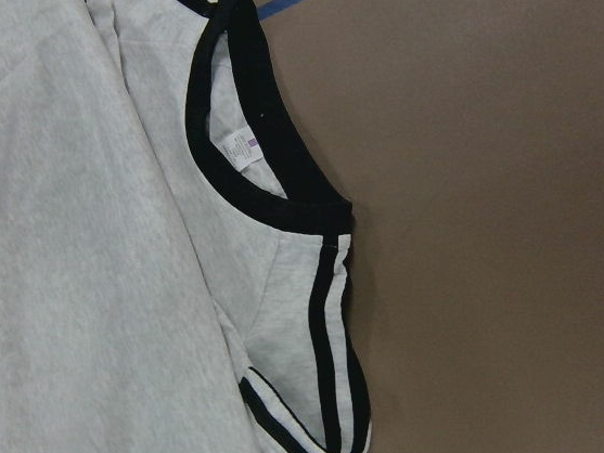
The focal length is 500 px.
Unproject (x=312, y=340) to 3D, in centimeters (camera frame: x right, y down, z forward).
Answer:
(0.7, 7.1, 31.0)

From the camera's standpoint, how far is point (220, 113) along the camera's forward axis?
35.3cm

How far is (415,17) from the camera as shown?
317mm

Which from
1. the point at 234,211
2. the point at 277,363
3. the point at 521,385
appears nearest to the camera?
the point at 521,385

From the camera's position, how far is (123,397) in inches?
13.21

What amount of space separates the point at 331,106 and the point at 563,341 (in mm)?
198

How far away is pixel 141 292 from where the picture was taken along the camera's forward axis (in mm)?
339

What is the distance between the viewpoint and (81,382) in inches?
13.77

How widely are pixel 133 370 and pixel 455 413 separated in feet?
0.680

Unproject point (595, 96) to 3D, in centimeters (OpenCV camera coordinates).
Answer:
(16.6, -7.3, 28.1)

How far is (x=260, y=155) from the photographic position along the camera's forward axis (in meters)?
0.340

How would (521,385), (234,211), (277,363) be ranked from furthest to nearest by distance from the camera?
1. (234,211)
2. (277,363)
3. (521,385)

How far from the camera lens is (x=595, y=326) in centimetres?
27.1

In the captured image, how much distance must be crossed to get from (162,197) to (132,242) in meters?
0.036

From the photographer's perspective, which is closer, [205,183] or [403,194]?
[403,194]

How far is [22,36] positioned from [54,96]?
0.210 feet

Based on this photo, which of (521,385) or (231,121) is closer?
(521,385)

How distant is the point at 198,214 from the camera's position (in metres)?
0.348

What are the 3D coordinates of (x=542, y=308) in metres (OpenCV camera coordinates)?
(0.136, 0.046, 0.280)

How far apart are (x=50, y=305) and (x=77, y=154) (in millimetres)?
112

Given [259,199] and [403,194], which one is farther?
[259,199]

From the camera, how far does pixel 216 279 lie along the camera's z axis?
339 mm

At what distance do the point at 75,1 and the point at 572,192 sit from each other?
0.379m
